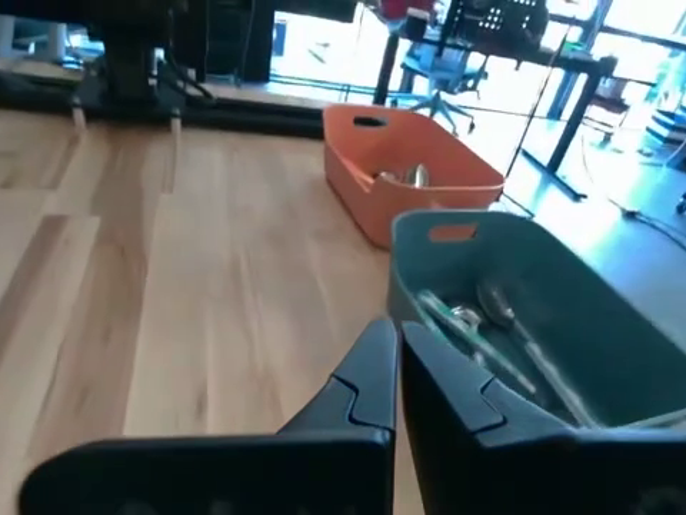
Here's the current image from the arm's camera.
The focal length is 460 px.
farther object (the spot at pixel (9, 415) | the spot at pixel (393, 185)) ... the spot at pixel (393, 185)
sensor-to-spot at pixel (680, 362) distance ... 27.3 centimeters
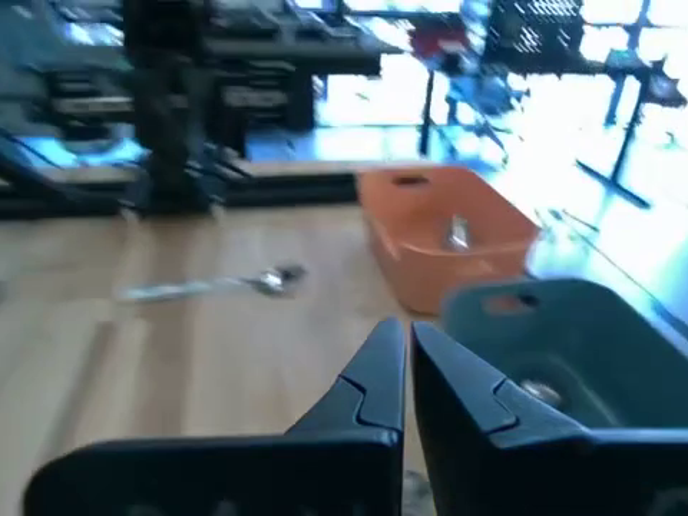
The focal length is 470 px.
farther object (the spot at pixel (134, 432) | the spot at pixel (22, 324)) ... the spot at pixel (22, 324)
sensor-to-spot at pixel (290, 360) distance ... 39.4 centimeters
